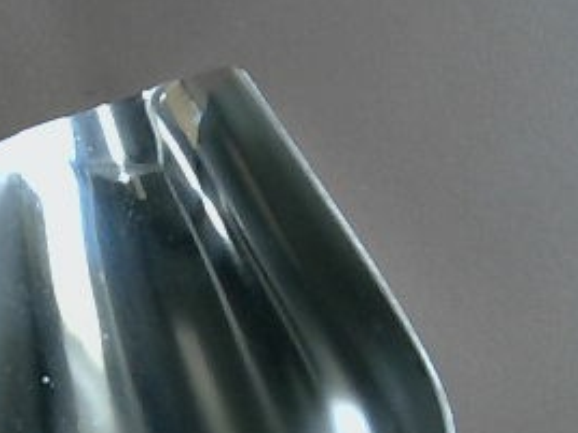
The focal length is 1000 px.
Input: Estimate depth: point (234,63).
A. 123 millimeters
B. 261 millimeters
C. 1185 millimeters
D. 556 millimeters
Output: B. 261 millimeters
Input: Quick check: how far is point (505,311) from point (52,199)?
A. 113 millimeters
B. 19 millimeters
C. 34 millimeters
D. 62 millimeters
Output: A. 113 millimeters
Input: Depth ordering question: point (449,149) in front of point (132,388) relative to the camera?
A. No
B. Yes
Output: A. No
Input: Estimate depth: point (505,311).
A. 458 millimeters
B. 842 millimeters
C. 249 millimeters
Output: C. 249 millimeters
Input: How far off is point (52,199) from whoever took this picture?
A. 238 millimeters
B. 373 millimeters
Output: A. 238 millimeters
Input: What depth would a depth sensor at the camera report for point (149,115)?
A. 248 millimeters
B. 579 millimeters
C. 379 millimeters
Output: A. 248 millimeters
